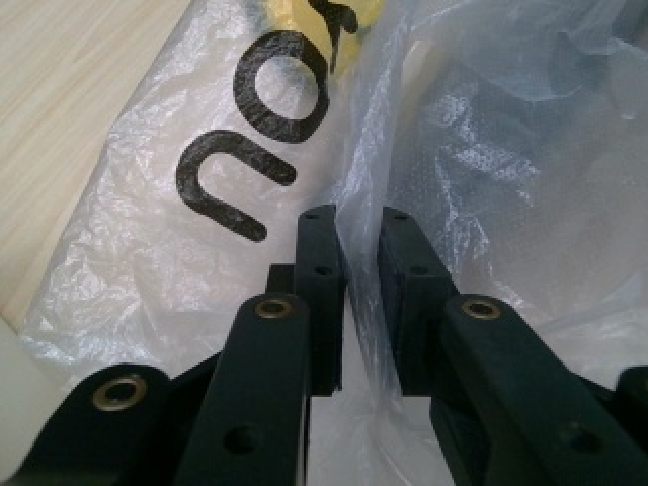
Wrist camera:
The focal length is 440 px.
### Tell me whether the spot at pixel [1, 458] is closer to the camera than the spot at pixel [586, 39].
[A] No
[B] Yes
B

